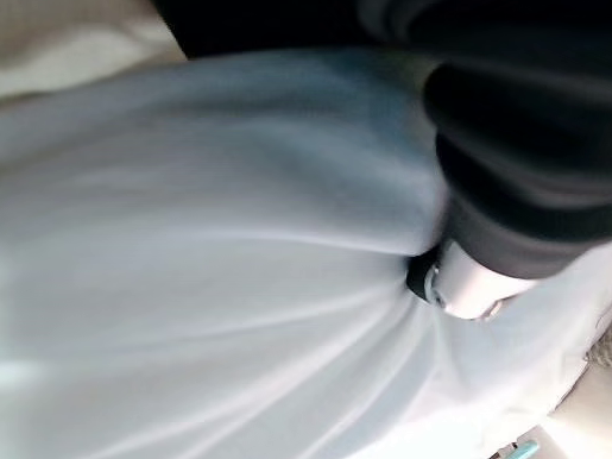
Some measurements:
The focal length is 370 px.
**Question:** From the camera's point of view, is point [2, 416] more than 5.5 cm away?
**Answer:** Yes

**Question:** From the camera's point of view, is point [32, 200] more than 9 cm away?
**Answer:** Yes

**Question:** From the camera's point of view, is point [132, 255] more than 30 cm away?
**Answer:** No

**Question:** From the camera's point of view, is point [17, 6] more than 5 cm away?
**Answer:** Yes

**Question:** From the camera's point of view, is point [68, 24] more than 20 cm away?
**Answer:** No

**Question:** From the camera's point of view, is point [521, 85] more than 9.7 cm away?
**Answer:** No

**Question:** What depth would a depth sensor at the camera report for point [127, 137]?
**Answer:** I'd say 11.8 cm.

